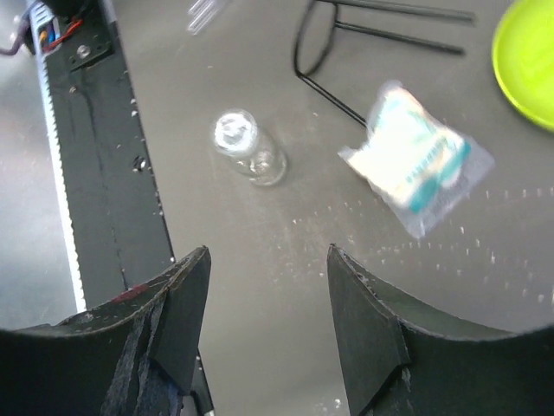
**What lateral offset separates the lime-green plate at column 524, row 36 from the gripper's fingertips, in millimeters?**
Just about 225 millimeters right.

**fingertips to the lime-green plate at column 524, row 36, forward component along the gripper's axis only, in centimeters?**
About 23.1 centimeters.

